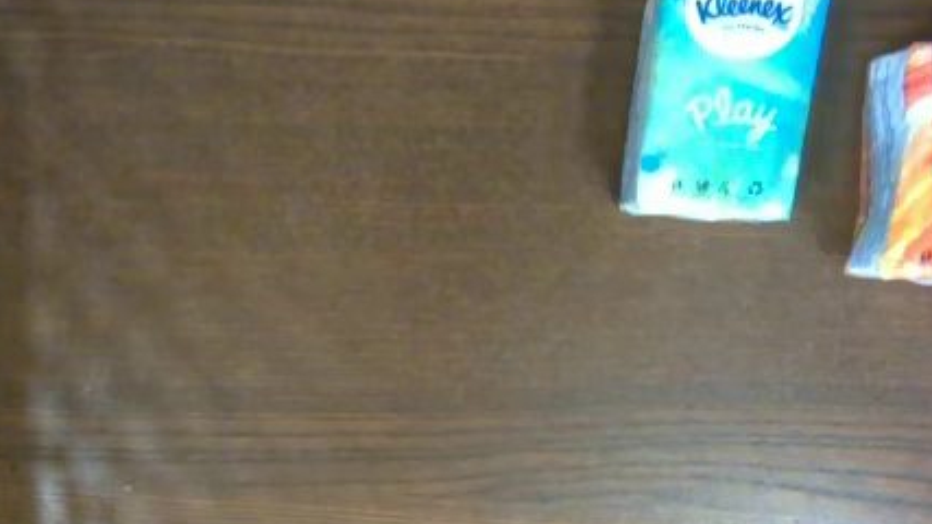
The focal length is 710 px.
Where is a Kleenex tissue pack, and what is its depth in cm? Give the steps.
Position in the image: (734, 27)
Opposite edges: (636, 84), (809, 110)
Size in pixels = √((809 − 636)² + (110 − 84)²) = 175 px
Physical size ≈ 5.5 cm
Distance = focal length × physical size / size in pixels = 710 × 5.5 / 175 = 22.3 cm
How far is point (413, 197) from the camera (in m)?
0.271
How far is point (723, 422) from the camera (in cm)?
27.7
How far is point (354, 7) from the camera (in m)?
0.261
